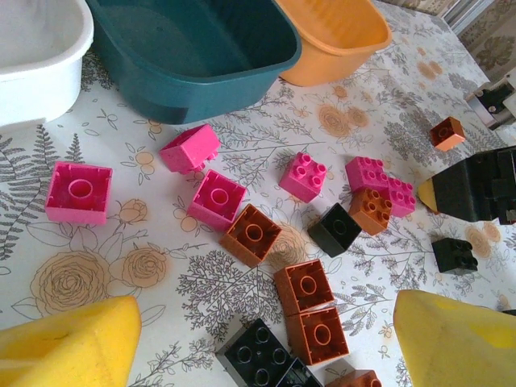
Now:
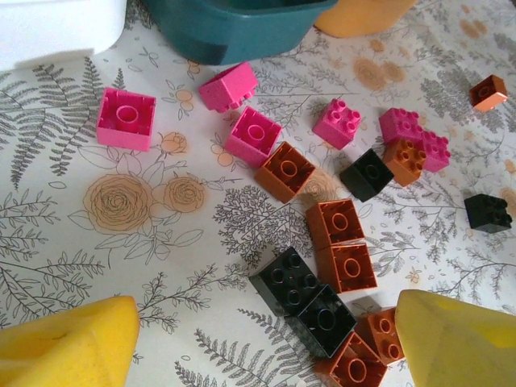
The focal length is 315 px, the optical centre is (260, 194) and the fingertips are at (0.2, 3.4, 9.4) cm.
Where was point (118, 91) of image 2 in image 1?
[70, 164]
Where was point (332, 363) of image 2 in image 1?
out of view
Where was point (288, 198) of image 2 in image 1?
[254, 263]
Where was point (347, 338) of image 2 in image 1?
out of view
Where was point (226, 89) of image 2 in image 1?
[187, 155]
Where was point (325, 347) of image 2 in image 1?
out of view
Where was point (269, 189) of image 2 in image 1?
[235, 253]
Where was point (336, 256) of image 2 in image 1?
[305, 324]
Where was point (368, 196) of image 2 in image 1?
[337, 252]
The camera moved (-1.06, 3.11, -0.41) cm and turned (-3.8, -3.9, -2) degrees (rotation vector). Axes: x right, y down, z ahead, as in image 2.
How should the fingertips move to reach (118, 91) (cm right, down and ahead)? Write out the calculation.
Same point in image 1: (70, 164)
Lens distortion: small
Corrected for the turn = (70, 164) rotated by (3.8, 3.9, 2) degrees = (98, 138)
Disparity in y = 138 - 91 = 47 px
Pixels from centre = 138 - 194 = -56 px
Depth = (focal length * move down - pixels from centre * move ahead) / disparity = (315 * 3.11 - (-56) * (-0.41)) / 47 = (979.65 - 22.96) / 47 = 956.69 / 47 = 20.4 cm
Right of the camera = (x - centre x) * depth / focal length = (118 - 260) * 20.4 / 315 = -9.2 cm
Down from the camera = (y - centre y) * depth / focal length = (91 - 194) * 20.4 / 315 = -6.7 cm
Offset = (right, down, depth) - fingertips = (-9.2, -6.7, 20.4) - (0.2, 3.4, 9.4) = (-9.4, -10.1, 11.0) cm
Is that point where the fingertips would close? no
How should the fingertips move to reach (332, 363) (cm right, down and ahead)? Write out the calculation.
Same point in image 1: out of view, so can't triangulate
Depth by eye: about 18.5 cm
Right of the camera = (x - centre x) * depth / focal length = (332 - 260) * 18.5 / 315 = 4.2 cm
Down from the camera = (y - centre y) * depth / focal length = (363 - 194) * 18.5 / 315 = 9.9 cm
Offset = (right, down, depth) - fingertips = (4.2, 9.9, 18.5) - (0.2, 3.4, 9.4) = (4.0, 6.5, 9.1) cm
Is that point where the fingertips would close? no
